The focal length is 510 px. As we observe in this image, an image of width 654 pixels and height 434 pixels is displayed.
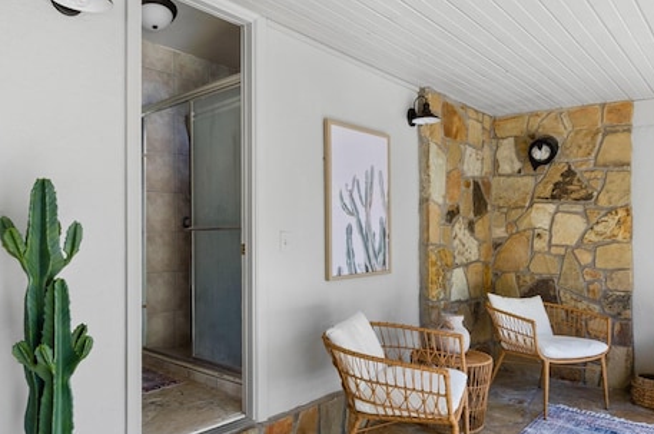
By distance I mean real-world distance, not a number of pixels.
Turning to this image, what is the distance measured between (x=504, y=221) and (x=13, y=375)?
13.3 ft

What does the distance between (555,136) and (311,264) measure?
8.97ft

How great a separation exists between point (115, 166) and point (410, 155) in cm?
230

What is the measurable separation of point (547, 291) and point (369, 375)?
260 centimetres

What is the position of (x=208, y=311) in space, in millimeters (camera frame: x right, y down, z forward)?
(-818, 654, 3501)

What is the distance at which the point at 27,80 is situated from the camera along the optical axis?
1845 millimetres

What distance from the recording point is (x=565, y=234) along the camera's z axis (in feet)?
14.3

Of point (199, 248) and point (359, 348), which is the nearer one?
point (359, 348)

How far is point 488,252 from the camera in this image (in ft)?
15.5

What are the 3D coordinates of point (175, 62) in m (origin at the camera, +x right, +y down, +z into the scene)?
(-1.16, -1.18, 4.00)

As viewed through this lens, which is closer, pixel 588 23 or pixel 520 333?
pixel 588 23

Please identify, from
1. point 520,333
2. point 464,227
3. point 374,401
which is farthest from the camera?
point 464,227

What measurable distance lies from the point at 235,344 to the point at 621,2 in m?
2.79

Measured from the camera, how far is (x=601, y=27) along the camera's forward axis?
2.73m

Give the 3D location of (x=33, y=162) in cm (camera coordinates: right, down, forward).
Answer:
(-105, -19, 185)

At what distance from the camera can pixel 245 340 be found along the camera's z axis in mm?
2646

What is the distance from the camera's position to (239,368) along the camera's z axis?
3219 mm

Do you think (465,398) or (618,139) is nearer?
(465,398)

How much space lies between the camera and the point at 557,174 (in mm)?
4406

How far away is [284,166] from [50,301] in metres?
1.47

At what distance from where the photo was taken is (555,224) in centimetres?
440

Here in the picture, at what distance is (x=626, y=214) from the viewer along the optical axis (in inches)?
162

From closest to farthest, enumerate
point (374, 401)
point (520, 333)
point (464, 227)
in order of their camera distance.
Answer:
point (374, 401)
point (520, 333)
point (464, 227)
